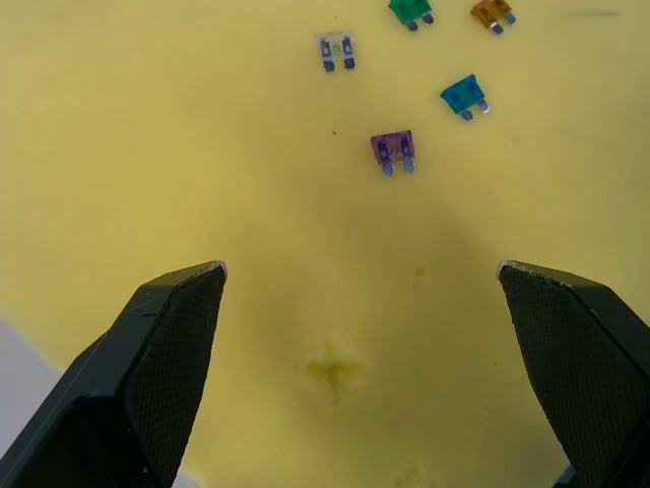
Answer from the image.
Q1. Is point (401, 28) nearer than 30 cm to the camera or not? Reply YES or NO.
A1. YES

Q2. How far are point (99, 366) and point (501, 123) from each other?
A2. Close to 18.6 cm.

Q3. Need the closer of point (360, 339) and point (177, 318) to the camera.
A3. Point (177, 318) is in front.

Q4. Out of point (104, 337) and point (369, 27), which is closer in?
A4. Going with point (104, 337).

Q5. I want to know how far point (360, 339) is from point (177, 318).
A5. 8.5 cm or so.

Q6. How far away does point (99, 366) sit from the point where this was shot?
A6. Somewhere near 5.9 cm.

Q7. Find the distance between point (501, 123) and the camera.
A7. Looks like 18.4 cm.

